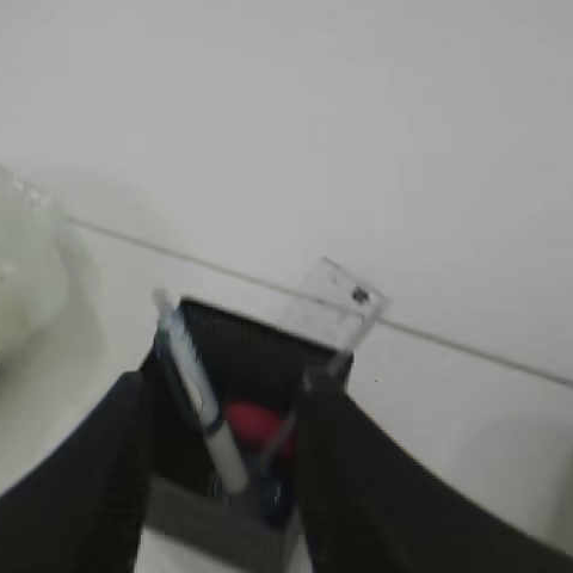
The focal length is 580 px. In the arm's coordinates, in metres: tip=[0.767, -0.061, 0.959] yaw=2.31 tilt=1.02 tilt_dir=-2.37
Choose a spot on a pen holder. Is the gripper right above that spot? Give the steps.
Pen holder: at (254, 363)
Going straight down, the gripper lands at: (235, 542)
Offset right in the picture ≈ 0.012 m
Offset up in the picture ≈ 0.057 m
Picture right, in the arm's axes = (cos(yaw), sin(yaw)) = (cos(2.31), sin(2.31)) = (-0.674, 0.739)
Picture up, in the arm's axes = (-sin(yaw), cos(yaw)) = (-0.739, -0.674)
Move = offset right × picture right + offset up × picture up = 0.012 × (-0.674, 0.739) + 0.057 × (-0.739, -0.674) = (-0.050, -0.030) m
Target = tip + move = (0.767, -0.061) + (-0.050, -0.030) = (0.717, -0.091) m
Distance to move = √((-0.050)² + (-0.030)²) = 0.058 m
Lined up (within 0.02 m)? 0.058 ≥ 0.02, so no
